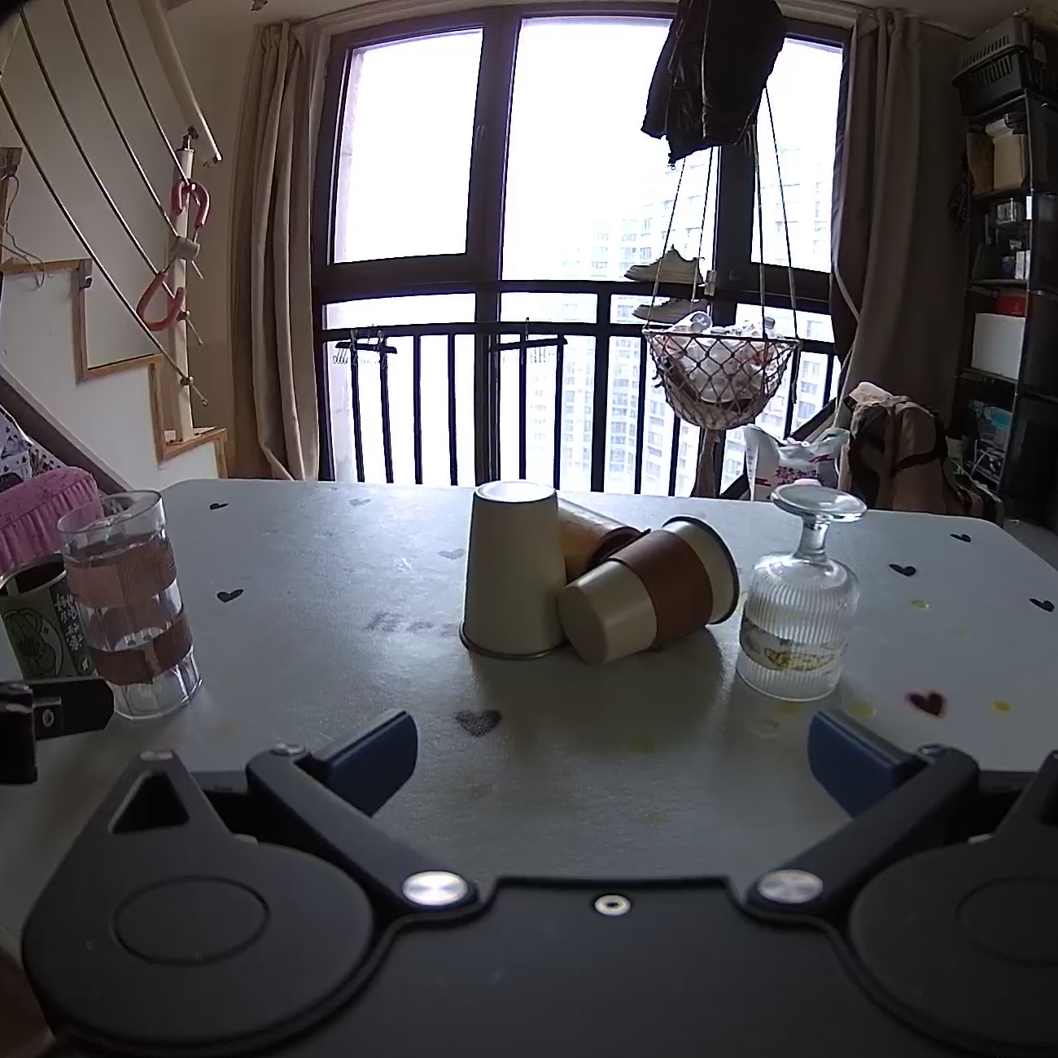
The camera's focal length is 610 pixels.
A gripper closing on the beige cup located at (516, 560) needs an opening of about 2.5 inches.
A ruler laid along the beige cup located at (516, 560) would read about 4.6 inches.
